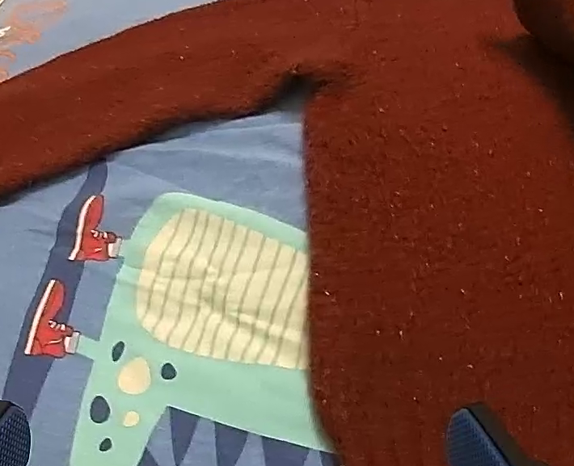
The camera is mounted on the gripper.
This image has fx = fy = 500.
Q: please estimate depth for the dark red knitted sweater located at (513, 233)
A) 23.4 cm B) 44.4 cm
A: A)
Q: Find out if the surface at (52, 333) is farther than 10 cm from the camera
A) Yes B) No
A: A)
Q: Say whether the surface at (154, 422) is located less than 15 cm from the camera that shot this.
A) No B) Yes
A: A)
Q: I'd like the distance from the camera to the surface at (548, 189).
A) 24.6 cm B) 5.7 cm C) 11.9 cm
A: A)
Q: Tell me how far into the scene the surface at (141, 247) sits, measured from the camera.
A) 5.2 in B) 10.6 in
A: B)
